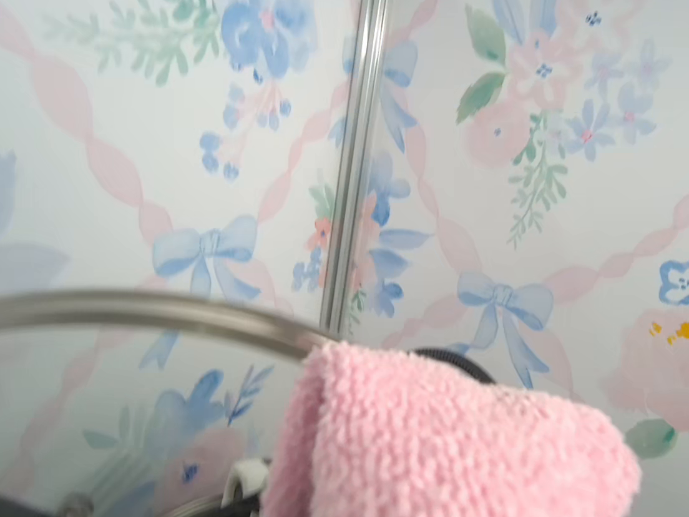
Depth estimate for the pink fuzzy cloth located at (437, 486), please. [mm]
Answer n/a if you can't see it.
About 54 mm.
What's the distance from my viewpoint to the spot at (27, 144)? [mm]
Around 393 mm.
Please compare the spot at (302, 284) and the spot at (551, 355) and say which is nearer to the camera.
The spot at (551, 355) is closer.
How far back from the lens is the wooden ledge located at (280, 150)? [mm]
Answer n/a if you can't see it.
n/a
